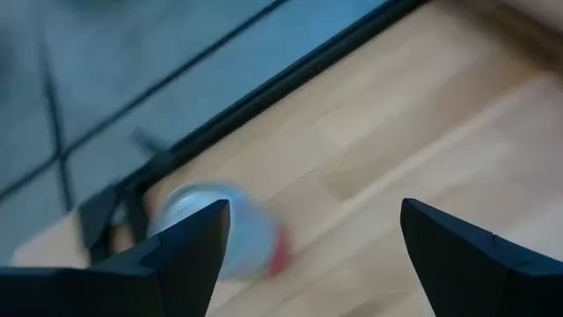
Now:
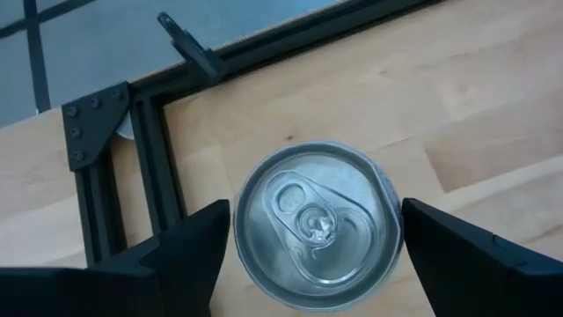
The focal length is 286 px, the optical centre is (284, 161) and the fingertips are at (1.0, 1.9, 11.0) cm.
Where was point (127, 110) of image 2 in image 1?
[118, 201]
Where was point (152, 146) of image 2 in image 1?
[137, 221]
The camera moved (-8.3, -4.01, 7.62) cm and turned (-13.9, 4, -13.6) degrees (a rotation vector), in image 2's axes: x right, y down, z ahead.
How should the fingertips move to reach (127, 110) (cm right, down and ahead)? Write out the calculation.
In image 1: (118, 201)
Lens distortion: small
Corrected for the turn = (118, 201) rotated by (13.9, -4, 13.6) degrees = (91, 87)
Parallax in x = 91 - 127 = -36 px
Pixels from centre = 91 - 284 = -193 px
Depth = (focal length × move right - pixels from centre × move ahead) / parallax = (286 × (-8.3) - (-193) × 7.62) / (-36) = (-2373.8 - (-1470.66)) / (-36) = -903.14 / (-36) = 25.1 cm
Right of the camera = (x - centre x) × depth / focal length = (127 - 284) × 25.1 / 286 = -13.8 cm
Down from the camera = (y - centre y) × depth / focal length = (110 - 161) × 25.1 / 286 = -4.5 cm
Offset = (right, down, depth) - fingertips = (-13.8, -4.5, 25.1) - (1.0, 1.9, 11.0) = (-14.8, -6.4, 14.1) cm
Between the fingers? no
